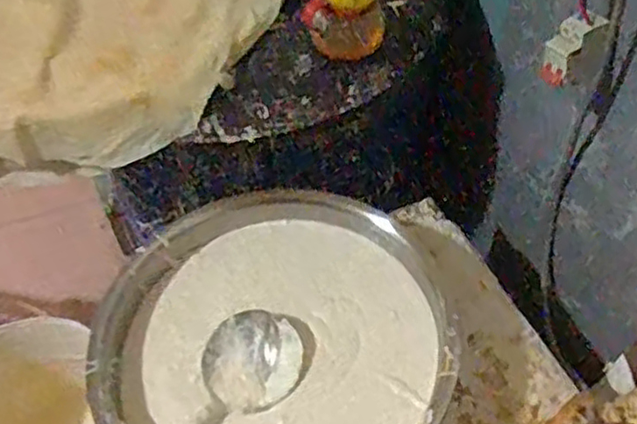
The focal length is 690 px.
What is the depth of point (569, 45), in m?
0.777
